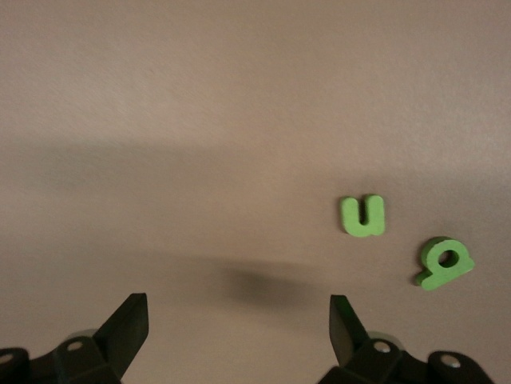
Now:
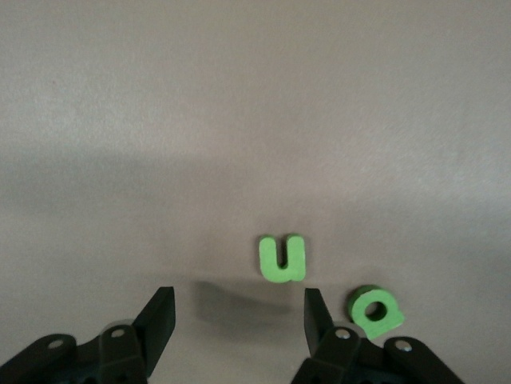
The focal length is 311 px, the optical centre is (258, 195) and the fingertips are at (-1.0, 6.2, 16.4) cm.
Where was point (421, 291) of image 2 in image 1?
[490, 240]
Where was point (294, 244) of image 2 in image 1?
[374, 203]
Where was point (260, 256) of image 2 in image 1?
[344, 214]
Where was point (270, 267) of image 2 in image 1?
[353, 223]
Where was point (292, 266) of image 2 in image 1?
[373, 222]
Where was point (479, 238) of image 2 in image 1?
out of view
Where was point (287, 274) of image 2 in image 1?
[368, 229]
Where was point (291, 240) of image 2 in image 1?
[372, 200]
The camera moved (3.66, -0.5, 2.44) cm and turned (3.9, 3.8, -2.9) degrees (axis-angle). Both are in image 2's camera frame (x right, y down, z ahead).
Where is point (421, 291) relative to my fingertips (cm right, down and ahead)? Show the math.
Same point in image 1: (490, 240)
Lens distortion: small
With the camera's turn undone = (490, 240) rotated by (-3.9, -3.8, 2.9) degrees = (459, 270)
Parallax in x = 459 - 421 = 38 px
Pixels from centre = 459 - 258 = 201 px
Depth = (focal length × move right - pixels from centre × move ahead) / parallax = (311 × 3.66 - 201 × 2.44) / 38 = (1138.26 - 490.44) / 38 = 647.82 / 38 = 17.0 cm
Right of the camera = (x - centre x) × depth / focal length = (421 - 258) × 17.0 / 311 = 8.9 cm
Down from the camera = (y - centre y) × depth / focal length = (291 - 195) × 17.0 / 311 = 5.2 cm
Offset = (right, down, depth) - fingertips = (8.9, 5.2, 17.0) - (-1.0, 6.2, 16.4) = (9.9, -1.0, 0.6) cm
Between the fingers? no
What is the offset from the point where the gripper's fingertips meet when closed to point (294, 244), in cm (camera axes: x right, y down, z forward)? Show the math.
Same point in image 1: (374, 203)
Lens distortion: small
With the camera's turn undone = (374, 203) rotated by (-3.9, -3.8, 2.9) degrees = (350, 229)
Parallax in x = 350 - 294 = 56 px
Pixels from centre = 350 - 258 = 92 px
Depth = (focal length × move right - pixels from centre × move ahead) / parallax = (311 × 3.66 - 92 × 2.44) / 56 = (1138.26 - 224.48) / 56 = 913.78 / 56 = 16.3 cm
Right of the camera = (x - centre x) × depth / focal length = (294 - 258) × 16.3 / 311 = 1.9 cm
Down from the camera = (y - centre y) × depth / focal length = (244 - 195) × 16.3 / 311 = 2.6 cm
Offset = (right, down, depth) - fingertips = (1.9, 2.6, 16.3) - (-1.0, 6.2, 16.4) = (2.9, -3.6, -0.1) cm
Between the fingers? no
